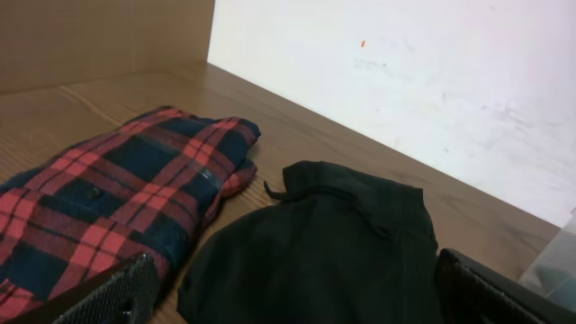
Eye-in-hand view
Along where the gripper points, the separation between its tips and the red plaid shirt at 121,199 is 5.1 inches.
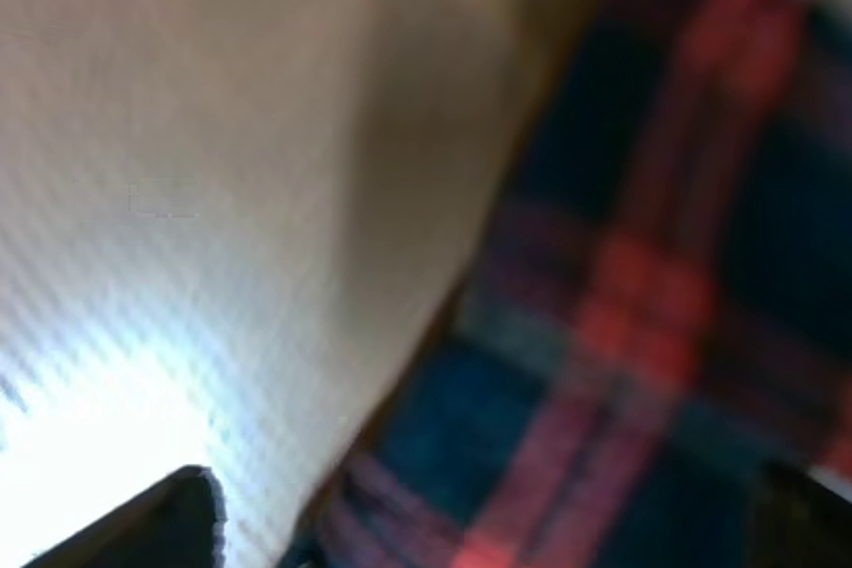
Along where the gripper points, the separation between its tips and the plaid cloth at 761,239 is 3.8 inches.
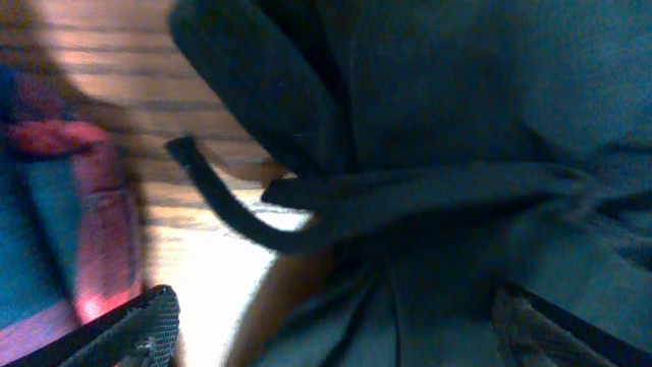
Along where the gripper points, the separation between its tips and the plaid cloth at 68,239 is 0.4 inches.
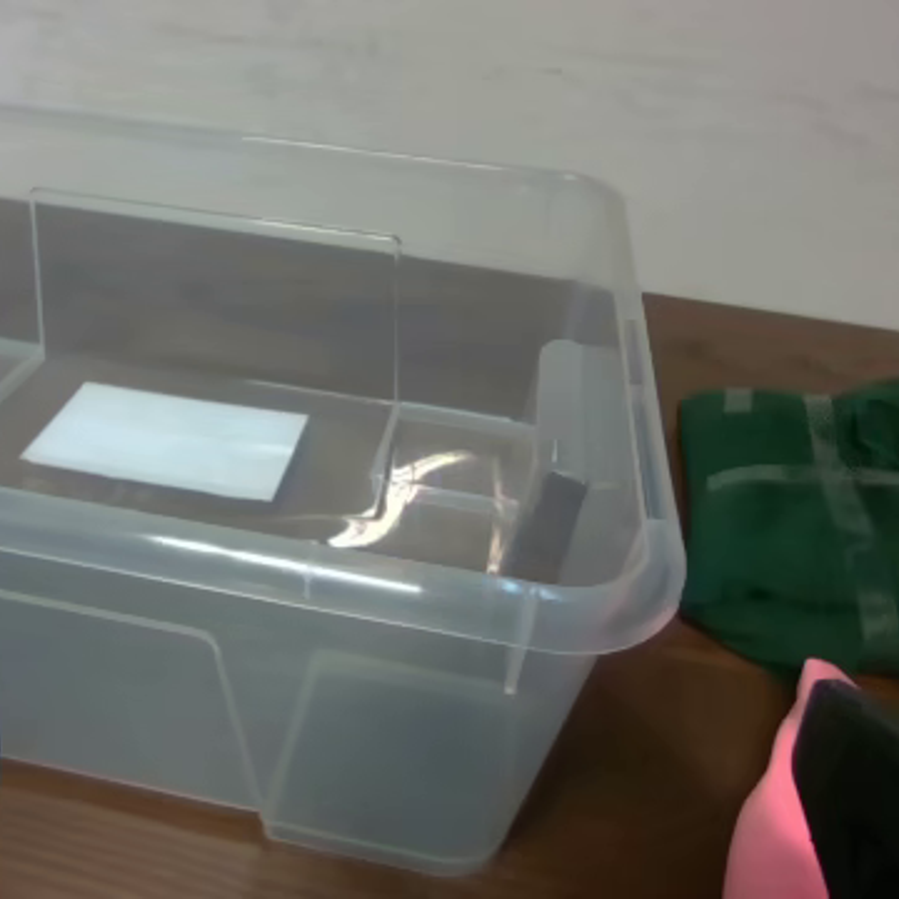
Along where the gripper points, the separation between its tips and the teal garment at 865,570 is 7.6 inches.
